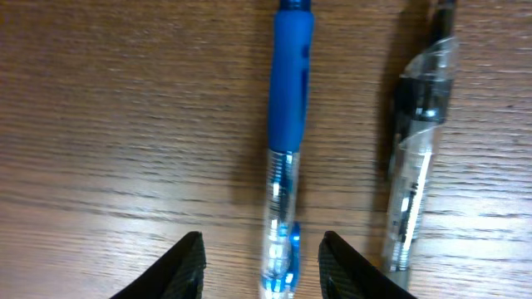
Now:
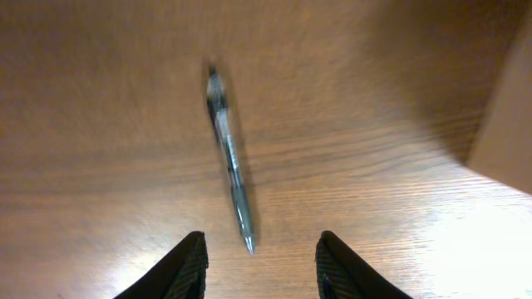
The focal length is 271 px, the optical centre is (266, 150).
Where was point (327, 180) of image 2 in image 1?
out of view
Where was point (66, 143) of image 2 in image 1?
[63, 122]
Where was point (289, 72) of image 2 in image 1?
out of view
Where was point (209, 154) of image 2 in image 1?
[354, 192]
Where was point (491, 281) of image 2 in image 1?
out of view
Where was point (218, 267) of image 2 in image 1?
out of view
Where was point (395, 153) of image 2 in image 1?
out of view
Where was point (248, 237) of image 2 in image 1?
out of view
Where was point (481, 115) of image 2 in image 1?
out of view
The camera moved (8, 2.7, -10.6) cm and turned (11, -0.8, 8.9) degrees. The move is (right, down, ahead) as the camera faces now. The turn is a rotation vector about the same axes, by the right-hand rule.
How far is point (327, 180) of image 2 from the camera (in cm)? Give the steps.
Same point in image 1: out of view, so can't triangulate
Estimated depth: about 19.9 cm
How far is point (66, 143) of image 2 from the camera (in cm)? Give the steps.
Same point in image 1: (63, 122)
Lens distortion: small
Corrected for the turn = (63, 122) rotated by (-11, 0.8, -8.9) degrees = (69, 206)
Shift in y = 206 - 143 = 63 px
Pixels from centre = 206 - 150 = 56 px
Depth = (focal length * move down - pixels from centre * move ahead) / shift = (271 * 2.7 - 56 * (-10.6)) / 63 = (731.7 - (-593.6)) / 63 = 1325.3 / 63 = 21.0 cm
